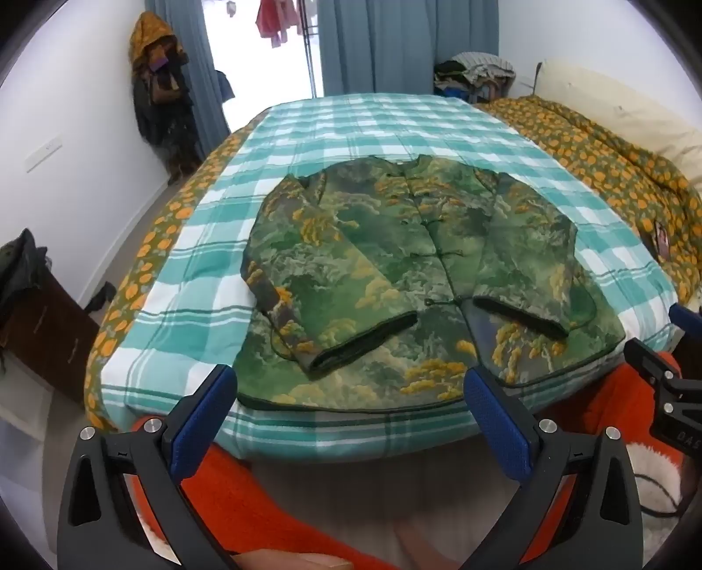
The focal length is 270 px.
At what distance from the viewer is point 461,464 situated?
57.4cm

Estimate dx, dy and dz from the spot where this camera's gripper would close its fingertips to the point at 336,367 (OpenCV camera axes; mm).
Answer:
(-11, 47, 148)

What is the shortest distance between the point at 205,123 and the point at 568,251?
2834 millimetres

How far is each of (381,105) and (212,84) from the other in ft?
5.840

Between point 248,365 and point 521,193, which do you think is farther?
point 521,193

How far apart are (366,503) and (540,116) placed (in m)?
1.843

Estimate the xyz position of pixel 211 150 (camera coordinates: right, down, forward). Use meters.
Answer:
(-1.378, -1.431, 2.204)

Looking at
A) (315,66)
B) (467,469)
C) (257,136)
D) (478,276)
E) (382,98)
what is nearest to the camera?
(478,276)

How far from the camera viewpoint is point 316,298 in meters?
0.323

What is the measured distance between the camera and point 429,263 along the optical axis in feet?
1.234

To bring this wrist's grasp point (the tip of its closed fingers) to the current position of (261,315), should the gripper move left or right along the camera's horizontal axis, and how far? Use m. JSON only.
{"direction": "left", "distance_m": 0.111}

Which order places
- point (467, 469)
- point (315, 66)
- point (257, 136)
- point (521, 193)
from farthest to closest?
point (315, 66)
point (257, 136)
point (467, 469)
point (521, 193)

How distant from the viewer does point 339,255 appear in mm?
374

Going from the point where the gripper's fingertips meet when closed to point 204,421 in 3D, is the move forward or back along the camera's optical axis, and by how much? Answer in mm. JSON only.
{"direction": "back", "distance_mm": 53}

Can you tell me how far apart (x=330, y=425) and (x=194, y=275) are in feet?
1.217

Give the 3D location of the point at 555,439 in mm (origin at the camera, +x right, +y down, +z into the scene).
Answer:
(63, 45, 54)

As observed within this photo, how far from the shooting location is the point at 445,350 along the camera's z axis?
10.79 inches

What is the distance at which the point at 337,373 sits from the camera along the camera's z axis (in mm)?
274

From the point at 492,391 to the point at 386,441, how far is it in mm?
218

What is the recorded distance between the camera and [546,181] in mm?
629

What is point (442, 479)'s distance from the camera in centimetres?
55.5

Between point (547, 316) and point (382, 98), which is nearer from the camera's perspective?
point (547, 316)

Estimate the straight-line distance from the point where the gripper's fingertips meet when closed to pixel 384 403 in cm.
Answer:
14.1

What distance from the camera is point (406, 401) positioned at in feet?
0.801

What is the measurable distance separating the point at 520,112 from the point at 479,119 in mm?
364

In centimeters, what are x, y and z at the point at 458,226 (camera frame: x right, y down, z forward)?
(19.8, -11.6, 44.3)

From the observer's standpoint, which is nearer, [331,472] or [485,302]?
[485,302]
